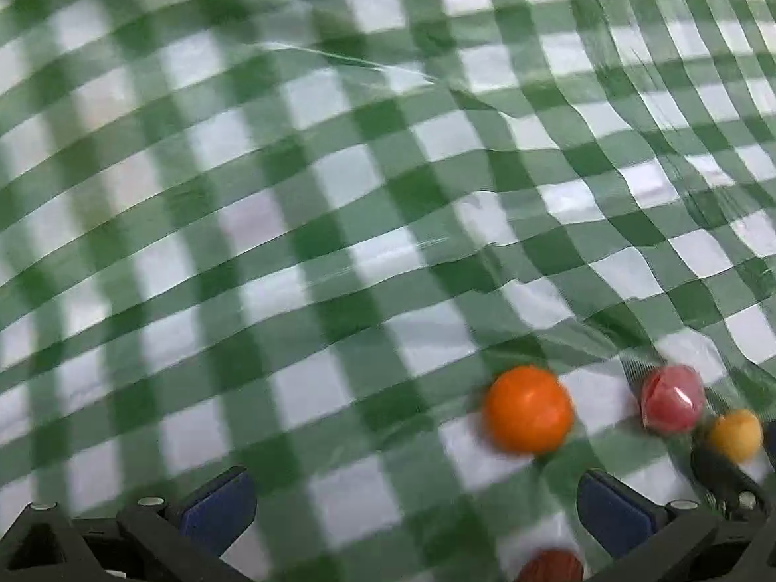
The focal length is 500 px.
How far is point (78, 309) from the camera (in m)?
0.247
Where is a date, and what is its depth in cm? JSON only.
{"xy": [545, 577], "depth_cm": 16.6}
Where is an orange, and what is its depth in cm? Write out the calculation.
Pixel: (527, 408)
Opposite edges: (482, 410), (574, 410)
Apparent size = 574 - 482 = 92 px
Physical size ≈ 3.8 cm
Depth = focal length * physical size / apparent size = 500 * 3.8 / 92 = 20.7 cm
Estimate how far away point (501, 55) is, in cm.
28.2
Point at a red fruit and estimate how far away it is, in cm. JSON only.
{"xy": [672, 397], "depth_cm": 19.5}
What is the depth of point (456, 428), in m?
0.208
